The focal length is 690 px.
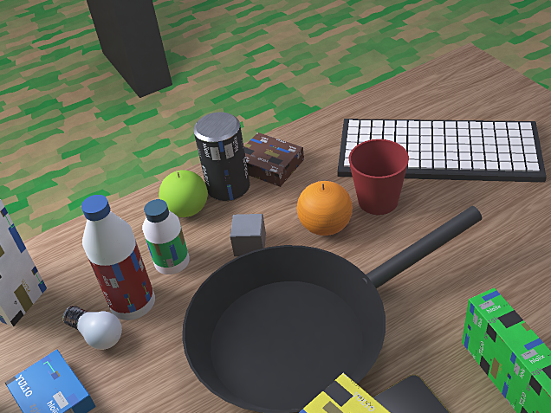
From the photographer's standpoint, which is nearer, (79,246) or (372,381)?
(372,381)

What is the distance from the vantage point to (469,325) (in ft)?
2.573

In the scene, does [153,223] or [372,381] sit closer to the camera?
[372,381]

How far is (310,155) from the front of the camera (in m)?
1.095

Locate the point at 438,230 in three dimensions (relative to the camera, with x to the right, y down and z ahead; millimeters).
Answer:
(205, 30, 868)

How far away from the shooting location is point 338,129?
113.5 centimetres

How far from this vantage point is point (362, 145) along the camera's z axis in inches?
38.44

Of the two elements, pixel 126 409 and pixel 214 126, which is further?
pixel 214 126

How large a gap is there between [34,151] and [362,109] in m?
1.369

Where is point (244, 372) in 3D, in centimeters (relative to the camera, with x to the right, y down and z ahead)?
(-3.6, 19.6, 81.9)

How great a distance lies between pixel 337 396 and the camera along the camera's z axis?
0.558 metres

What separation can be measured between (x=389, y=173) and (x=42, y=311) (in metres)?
0.514

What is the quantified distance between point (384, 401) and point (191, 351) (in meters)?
0.227

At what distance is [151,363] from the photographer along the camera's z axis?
0.847 metres

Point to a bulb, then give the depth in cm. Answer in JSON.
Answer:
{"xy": [94, 326], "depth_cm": 83.9}

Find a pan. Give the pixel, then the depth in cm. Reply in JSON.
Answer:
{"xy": [294, 321], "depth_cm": 86.5}

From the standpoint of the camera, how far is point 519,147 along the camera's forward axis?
1.036 meters

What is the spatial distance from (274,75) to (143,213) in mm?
1421

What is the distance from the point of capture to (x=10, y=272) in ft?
2.877
